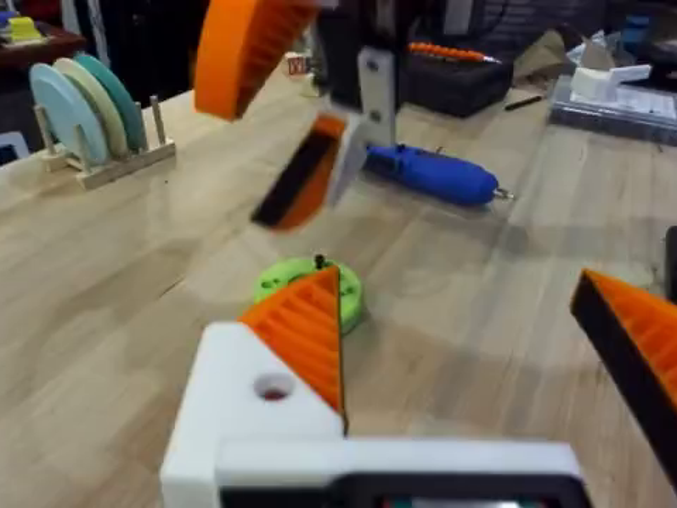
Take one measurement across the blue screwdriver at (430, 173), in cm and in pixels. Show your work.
Real span: about 4.9 cm
Opposite edges: (424, 194), (437, 152)
Span in the image = sqrt((437 - 424)^2 + (194 - 152)^2) = 44 px
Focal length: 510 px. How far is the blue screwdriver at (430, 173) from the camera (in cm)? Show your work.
Distance = focal length * real span / span in the image = 510 * 4.9 / 44 = 56.8 cm
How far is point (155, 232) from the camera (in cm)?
50.2
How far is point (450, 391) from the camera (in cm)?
36.3
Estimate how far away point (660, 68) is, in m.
1.532
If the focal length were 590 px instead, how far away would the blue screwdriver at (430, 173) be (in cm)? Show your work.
Distance = focal length * real span / span in the image = 590 * 4.9 / 44 = 65.7 cm
